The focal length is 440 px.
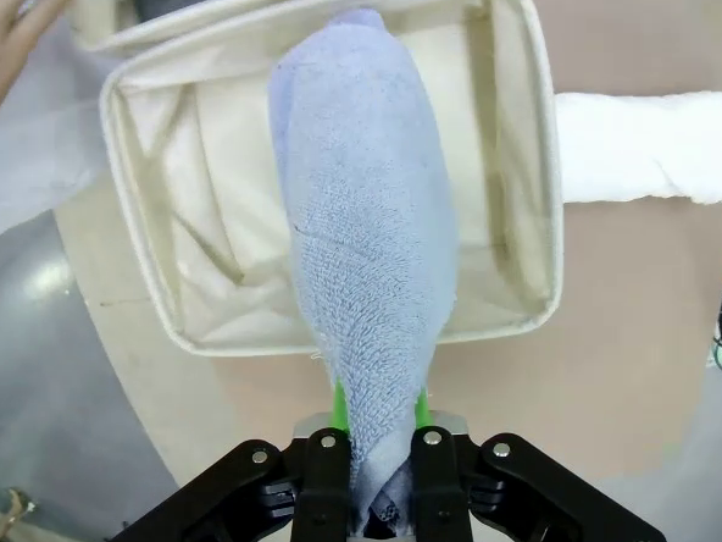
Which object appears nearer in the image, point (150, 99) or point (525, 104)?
point (525, 104)

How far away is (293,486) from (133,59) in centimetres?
26.4

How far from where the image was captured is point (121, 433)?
183.1 centimetres

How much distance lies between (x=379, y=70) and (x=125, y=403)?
200.4 centimetres

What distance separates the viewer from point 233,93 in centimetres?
34.4

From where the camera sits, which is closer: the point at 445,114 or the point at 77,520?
the point at 445,114

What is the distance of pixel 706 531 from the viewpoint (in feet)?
6.657

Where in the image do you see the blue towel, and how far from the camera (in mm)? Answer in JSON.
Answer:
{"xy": [364, 242], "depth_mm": 149}

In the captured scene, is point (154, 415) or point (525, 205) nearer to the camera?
point (525, 205)

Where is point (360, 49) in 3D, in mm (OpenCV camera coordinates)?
(-1, -103, 189)

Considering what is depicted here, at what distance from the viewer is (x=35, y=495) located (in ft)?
7.636

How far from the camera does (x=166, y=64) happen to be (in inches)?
9.73

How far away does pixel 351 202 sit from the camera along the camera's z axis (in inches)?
6.12

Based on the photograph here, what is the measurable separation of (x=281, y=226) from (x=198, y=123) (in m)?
0.119

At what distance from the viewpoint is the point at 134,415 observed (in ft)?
5.766

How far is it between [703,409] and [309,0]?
2.260 meters

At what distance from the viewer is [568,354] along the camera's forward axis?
43.3cm

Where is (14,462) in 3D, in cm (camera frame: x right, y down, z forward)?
(-242.7, 132.1, 217.9)
